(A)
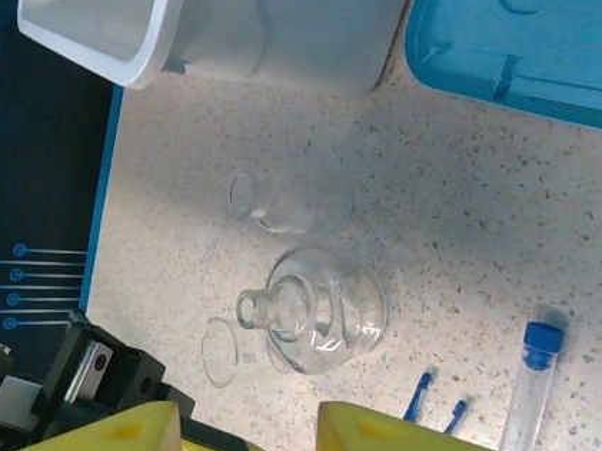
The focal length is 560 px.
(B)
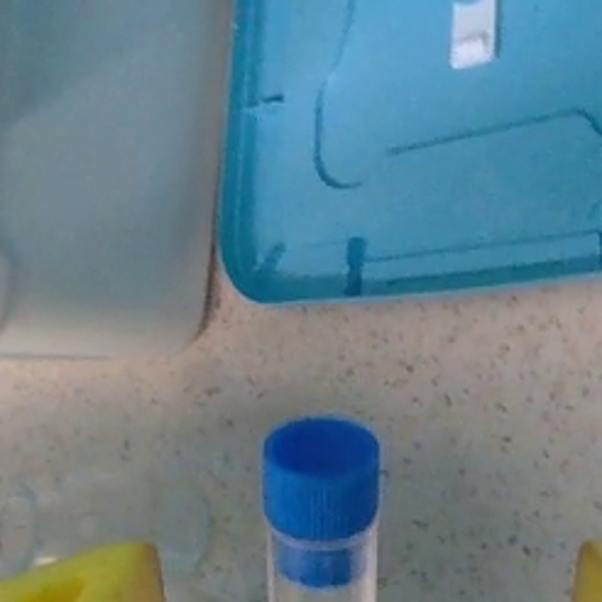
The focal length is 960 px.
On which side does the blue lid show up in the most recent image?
Right

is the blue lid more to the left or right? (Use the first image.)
Right

